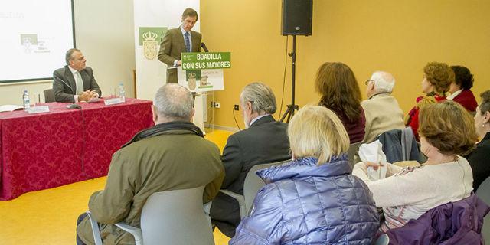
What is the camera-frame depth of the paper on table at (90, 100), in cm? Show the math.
Edges: (78, 100), (99, 99)
Real span across the line of sight ≈ 21.5 cm
Span in pixels = √((99 - 78)² + (100 - 99)²) = 21 px
Focal length ≈ 470 px
Depth = focal length × real span / span in pixels = 470 × 21.5 / 21 = 481.2 cm
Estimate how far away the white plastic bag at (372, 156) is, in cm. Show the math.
Edges: (368, 143), (378, 179)
Real span across the line of sight ≈ 17.0 cm
Span in pixels = √((378 - 368)² + (179 - 143)²) = 37 px
Depth = focal length × real span / span in pixels = 470 × 17.0 / 37 = 215.9 cm
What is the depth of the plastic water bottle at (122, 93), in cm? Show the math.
Edges: (121, 82), (122, 102)
Real span across the line of sight ≈ 20.1 cm
Span in pixels = √((122 - 121)² + (102 - 82)²) = 20 px
Depth = focal length × real span / span in pixels = 470 × 20.1 / 20 = 472.4 cm
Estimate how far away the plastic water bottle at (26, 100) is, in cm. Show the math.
Edges: (25, 89), (27, 111)
Real span across the line of sight ≈ 19.4 cm
Span in pixels = √((27 - 25)² + (111 - 89)²) = 22 px
Depth = focal length × real span / span in pixels = 470 × 19.4 / 22 = 414.5 cm
